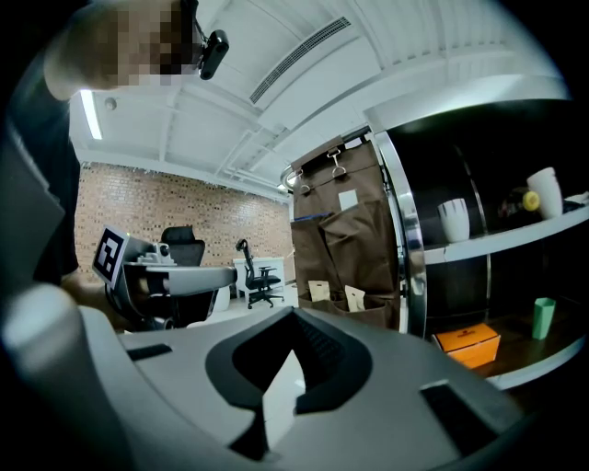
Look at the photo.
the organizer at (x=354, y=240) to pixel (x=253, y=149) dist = 279 cm.
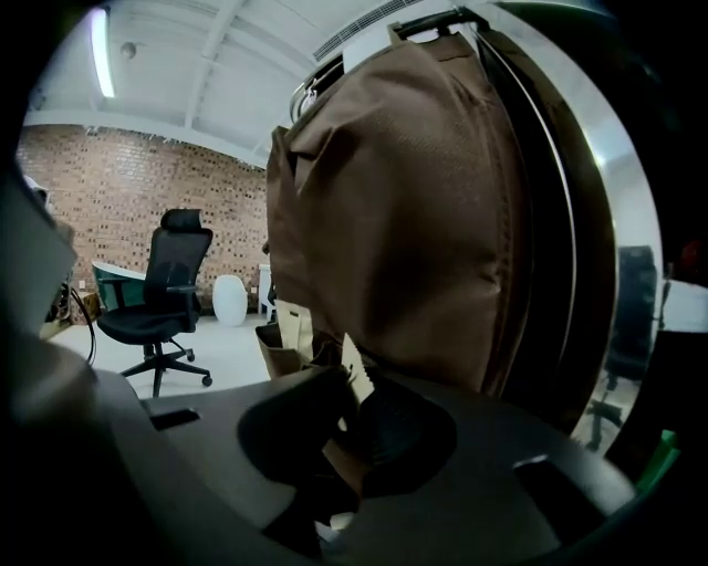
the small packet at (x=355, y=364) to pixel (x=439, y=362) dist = 5 cm.
